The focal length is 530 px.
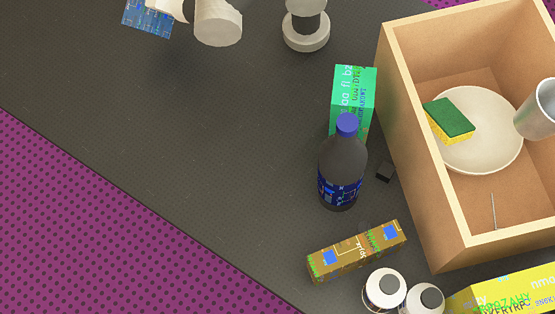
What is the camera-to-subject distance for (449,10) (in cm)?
86.0

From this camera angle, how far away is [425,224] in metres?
0.887

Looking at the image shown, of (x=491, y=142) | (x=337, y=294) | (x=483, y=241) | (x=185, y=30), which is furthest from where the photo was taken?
(x=185, y=30)

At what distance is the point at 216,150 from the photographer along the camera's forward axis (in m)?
1.033

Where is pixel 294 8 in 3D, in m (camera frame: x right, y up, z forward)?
(0.032, 0.276, 0.979)

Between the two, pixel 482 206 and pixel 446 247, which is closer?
pixel 446 247

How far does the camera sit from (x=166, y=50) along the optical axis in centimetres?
112.9

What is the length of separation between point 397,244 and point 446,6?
1.536m

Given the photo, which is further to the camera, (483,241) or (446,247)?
(446,247)

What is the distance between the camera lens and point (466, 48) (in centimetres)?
97.3

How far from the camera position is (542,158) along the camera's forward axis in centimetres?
94.5

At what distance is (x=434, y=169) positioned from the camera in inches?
30.35

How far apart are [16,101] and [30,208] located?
0.919m

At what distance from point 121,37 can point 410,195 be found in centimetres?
69.5

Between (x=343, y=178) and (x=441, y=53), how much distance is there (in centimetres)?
34.4

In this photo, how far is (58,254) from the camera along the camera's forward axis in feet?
6.002

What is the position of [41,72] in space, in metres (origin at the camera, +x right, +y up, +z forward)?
(-0.503, 0.181, 1.127)

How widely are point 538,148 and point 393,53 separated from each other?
0.340 meters

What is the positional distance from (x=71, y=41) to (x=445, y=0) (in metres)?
1.538

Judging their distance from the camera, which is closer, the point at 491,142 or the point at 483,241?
the point at 483,241

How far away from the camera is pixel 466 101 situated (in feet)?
3.288

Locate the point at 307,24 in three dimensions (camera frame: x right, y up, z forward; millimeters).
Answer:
(60, 262, 1047)

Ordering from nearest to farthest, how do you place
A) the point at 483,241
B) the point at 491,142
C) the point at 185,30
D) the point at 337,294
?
the point at 483,241 → the point at 337,294 → the point at 491,142 → the point at 185,30
